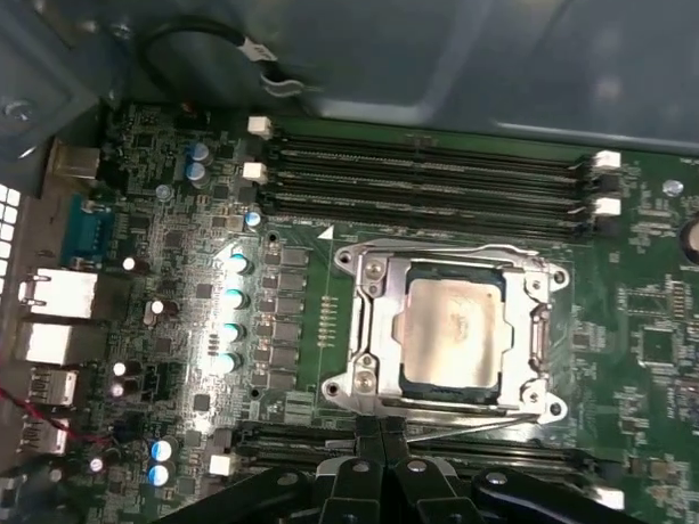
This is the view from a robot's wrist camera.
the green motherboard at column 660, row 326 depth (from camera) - 19.7 centimetres
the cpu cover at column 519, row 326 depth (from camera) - 18.8 centimetres
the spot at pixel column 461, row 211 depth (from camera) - 20.1 centimetres
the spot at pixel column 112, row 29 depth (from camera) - 15.1 centimetres
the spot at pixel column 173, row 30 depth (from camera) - 14.7 centimetres
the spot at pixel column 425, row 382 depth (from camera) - 18.3 centimetres
